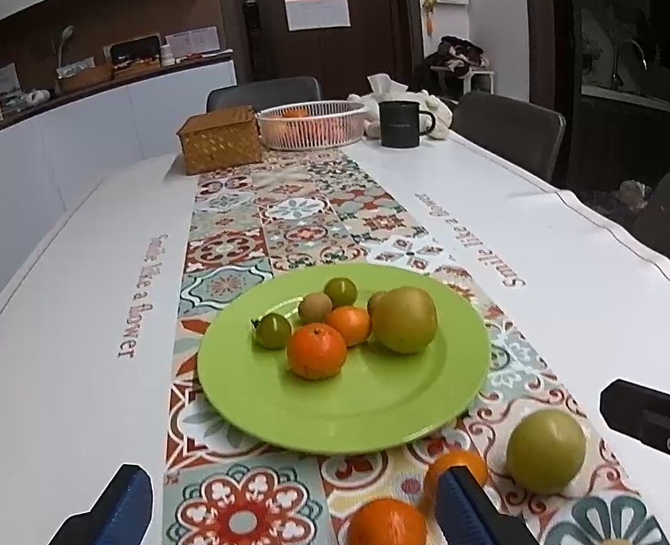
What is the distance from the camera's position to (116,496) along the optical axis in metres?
0.089

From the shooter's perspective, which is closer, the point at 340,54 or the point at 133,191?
the point at 133,191

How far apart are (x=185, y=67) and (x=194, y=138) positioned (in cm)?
113.7

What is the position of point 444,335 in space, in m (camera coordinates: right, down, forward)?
(0.085, 0.046, 0.332)

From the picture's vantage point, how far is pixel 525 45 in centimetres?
168.4

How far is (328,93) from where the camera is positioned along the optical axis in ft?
7.623

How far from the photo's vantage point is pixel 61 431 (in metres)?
0.280

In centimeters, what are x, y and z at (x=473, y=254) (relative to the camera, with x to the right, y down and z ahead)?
(15.2, -2.4, 47.5)

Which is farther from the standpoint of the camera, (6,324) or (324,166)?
(324,166)

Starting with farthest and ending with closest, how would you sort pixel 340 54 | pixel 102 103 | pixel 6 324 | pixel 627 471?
pixel 340 54
pixel 102 103
pixel 6 324
pixel 627 471

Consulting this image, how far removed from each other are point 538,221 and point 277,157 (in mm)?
537

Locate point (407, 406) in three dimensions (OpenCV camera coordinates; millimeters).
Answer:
(47, 84, 272)

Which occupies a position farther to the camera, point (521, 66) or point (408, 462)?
point (521, 66)

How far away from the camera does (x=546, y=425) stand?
0.213 metres

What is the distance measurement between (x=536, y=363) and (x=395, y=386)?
11.8 centimetres

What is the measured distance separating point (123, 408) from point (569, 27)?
82.69 inches

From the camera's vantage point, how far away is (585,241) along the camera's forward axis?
0.503 m

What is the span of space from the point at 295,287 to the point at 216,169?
1.815ft

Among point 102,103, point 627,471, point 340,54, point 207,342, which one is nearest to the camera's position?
point 627,471

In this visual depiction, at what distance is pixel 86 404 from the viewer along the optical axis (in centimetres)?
30.4

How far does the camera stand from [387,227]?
21.49 inches

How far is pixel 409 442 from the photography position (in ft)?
0.779

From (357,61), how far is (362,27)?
0.656 ft
